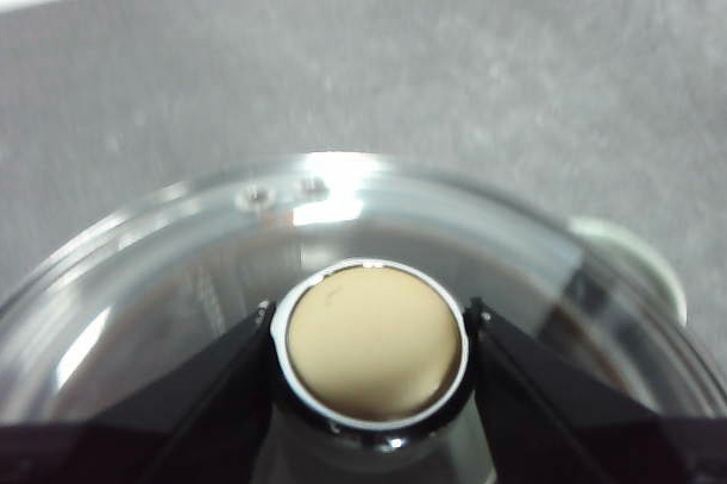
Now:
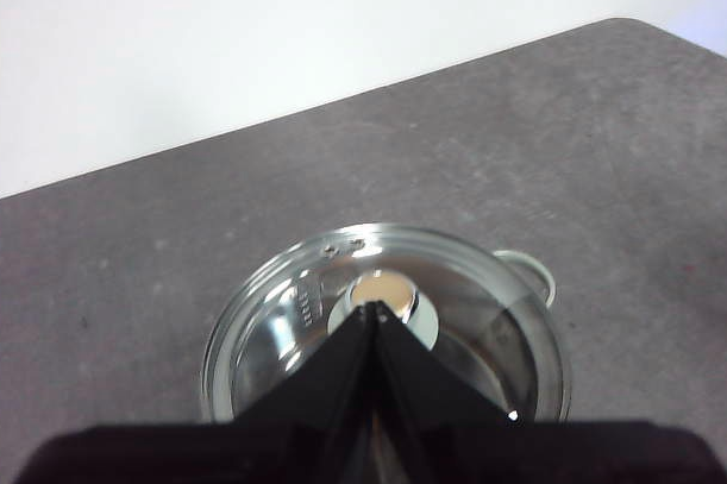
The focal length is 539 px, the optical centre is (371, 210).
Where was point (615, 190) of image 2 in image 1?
[689, 109]
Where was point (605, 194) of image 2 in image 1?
[675, 113]
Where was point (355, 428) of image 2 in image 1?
on the gripper
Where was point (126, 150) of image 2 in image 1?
out of view
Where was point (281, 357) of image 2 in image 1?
hidden
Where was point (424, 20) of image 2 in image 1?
out of view
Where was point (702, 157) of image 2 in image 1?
out of view
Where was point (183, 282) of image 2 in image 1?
[30, 221]
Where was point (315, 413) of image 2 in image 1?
on the gripper
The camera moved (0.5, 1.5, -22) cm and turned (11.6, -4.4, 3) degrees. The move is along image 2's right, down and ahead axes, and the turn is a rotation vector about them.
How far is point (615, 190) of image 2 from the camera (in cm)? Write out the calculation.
In image 1: (689, 109)
Lens distortion: small
Without the rotation = (689, 109) rotated by (-11.6, 4.4, -3) degrees = (737, 199)
Disparity in x = 737 − 615 = 122 px
Pixels from centre = 737 − 371 = 366 px
Depth = (focal length × move right − pixels from centre × move ahead) / disparity = (539 × 0.5 − 366 × (-22)) / 122 = (269.5 − (-8052)) / 122 = 8321.5 / 122 = 68.2 cm
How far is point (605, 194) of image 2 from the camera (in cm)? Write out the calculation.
In image 1: (675, 113)
Lens distortion: small
Without the rotation = (675, 113) rotated by (-11.6, 4.4, -3) degrees = (723, 204)
Disparity in x = 723 − 605 = 118 px
Pixels from centre = 723 − 371 = 352 px
Depth = (focal length × move right − pixels from centre × move ahead) / disparity = (539 × 0.5 − 352 × (-22)) / 118 = (269.5 − (-7744)) / 118 = 8013.5 / 118 = 67.9 cm
